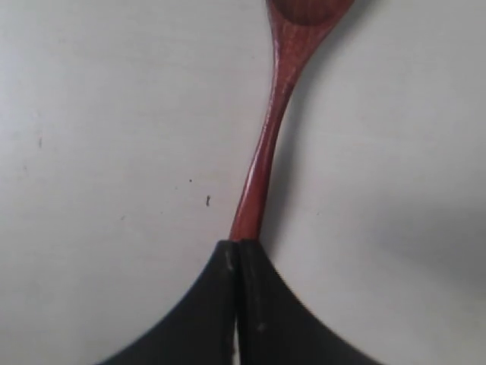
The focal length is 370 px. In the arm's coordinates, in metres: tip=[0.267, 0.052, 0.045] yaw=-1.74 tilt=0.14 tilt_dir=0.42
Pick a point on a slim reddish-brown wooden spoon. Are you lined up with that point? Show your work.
Slim reddish-brown wooden spoon: at (301, 23)
Going straight down, the gripper lands at: (248, 209)
Gap right in the picture ≈ 0.020 m
Gap up in the picture ≈ 0.080 m
Picture right, in the arm's axes = (cos(yaw), sin(yaw)) = (cos(-1.74), sin(-1.74)) = (-0.168, -0.986)
Picture up, in the arm's axes = (-sin(yaw), cos(yaw)) = (0.986, -0.168)
Move = gap right · picture right + gap up · picture up = 0.020 · (-0.168, -0.986) + 0.080 · (0.986, -0.168) = (0.076, -0.033) m
Target = tip + move = (0.267, 0.052) + (0.076, -0.033) = (0.343, 0.019) m
Distance to move = √(0.076² + (-0.033)²) = 0.083 m
Lined up (within 0.02 m)? 0.083 ≥ 0.02, so no
